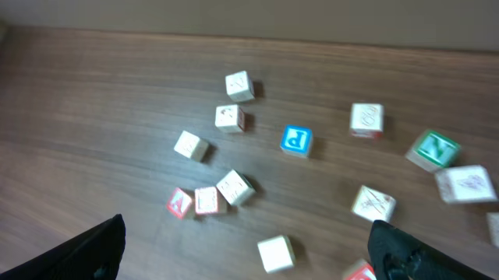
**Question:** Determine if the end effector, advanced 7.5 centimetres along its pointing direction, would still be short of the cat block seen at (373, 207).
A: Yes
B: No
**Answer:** A: Yes

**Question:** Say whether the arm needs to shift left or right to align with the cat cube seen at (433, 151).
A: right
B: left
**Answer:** A: right

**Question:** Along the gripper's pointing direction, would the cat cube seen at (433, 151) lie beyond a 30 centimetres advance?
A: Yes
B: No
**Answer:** B: No

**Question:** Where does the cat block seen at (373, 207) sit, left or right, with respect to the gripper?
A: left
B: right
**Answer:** B: right

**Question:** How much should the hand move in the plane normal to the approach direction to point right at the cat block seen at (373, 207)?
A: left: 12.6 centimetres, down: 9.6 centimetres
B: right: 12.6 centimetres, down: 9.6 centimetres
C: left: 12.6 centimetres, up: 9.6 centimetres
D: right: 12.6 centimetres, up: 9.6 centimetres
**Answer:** B: right: 12.6 centimetres, down: 9.6 centimetres

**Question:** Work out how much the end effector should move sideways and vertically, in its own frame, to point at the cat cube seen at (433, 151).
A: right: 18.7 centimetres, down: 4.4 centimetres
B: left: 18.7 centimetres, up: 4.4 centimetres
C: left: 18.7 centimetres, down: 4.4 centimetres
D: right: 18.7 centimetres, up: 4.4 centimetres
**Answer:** A: right: 18.7 centimetres, down: 4.4 centimetres

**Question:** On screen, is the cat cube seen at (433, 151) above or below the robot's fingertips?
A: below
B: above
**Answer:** B: above

